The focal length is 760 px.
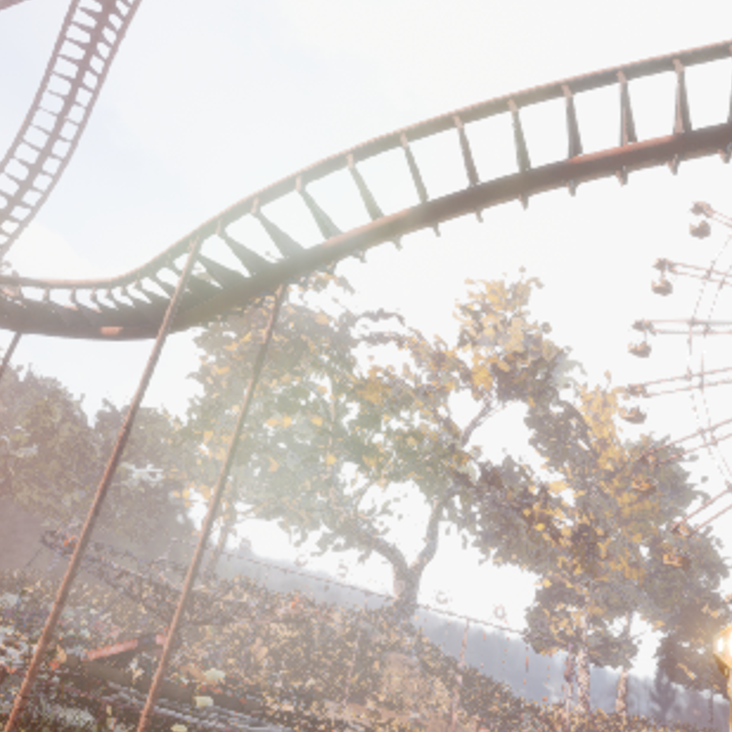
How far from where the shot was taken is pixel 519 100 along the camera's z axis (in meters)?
12.2

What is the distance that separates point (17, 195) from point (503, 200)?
989 inches

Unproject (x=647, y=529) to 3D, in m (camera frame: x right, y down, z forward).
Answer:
(28.33, 15.53, 79.81)

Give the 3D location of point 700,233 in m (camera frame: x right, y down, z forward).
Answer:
(27.22, -11.16, 60.70)

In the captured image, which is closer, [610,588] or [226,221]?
[226,221]

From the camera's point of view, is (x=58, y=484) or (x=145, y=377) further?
(x=58, y=484)

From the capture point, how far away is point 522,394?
67.3 meters

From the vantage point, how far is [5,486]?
82.5 m

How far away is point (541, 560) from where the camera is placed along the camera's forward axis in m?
77.7

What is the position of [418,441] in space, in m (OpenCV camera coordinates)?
(3.99, 5.19, 59.27)

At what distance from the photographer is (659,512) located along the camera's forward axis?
8012cm

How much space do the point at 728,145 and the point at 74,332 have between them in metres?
15.5

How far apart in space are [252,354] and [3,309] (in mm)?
32306

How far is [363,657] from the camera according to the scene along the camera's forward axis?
5274 cm

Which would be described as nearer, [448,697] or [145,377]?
[145,377]

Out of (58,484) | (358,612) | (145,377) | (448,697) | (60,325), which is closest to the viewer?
(145,377)

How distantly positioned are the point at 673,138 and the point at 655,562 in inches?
2903

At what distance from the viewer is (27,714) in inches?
800

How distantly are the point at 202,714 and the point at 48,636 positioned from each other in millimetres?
10825

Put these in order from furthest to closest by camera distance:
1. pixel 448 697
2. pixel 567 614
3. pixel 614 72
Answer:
pixel 567 614, pixel 448 697, pixel 614 72

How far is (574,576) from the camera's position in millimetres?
83903

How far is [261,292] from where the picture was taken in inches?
600

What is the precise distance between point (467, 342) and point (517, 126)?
63.6m
